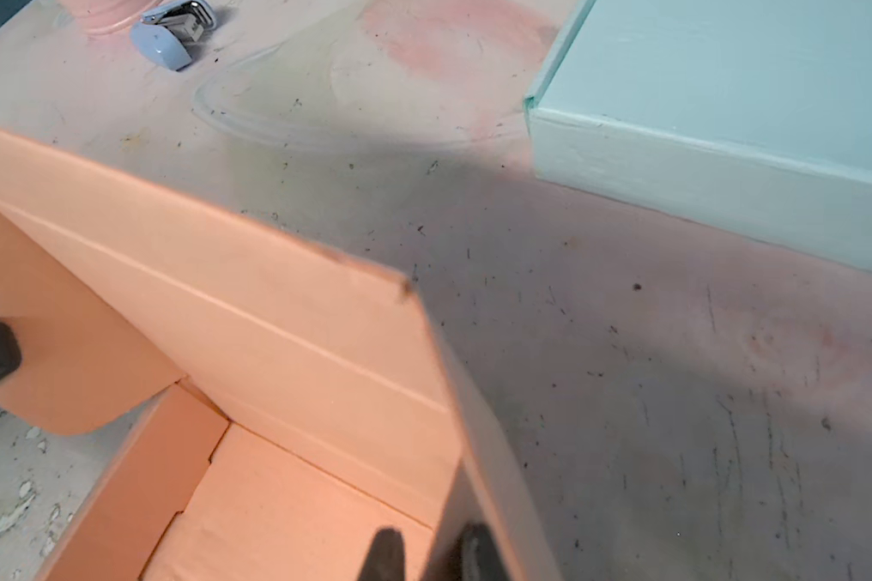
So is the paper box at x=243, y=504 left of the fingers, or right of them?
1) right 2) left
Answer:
2)
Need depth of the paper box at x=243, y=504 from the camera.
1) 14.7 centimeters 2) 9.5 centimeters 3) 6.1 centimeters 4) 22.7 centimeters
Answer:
4)
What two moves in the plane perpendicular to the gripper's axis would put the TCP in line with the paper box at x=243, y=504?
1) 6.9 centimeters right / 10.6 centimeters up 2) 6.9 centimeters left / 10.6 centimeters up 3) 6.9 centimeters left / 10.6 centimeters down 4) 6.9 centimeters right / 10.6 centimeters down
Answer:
3)
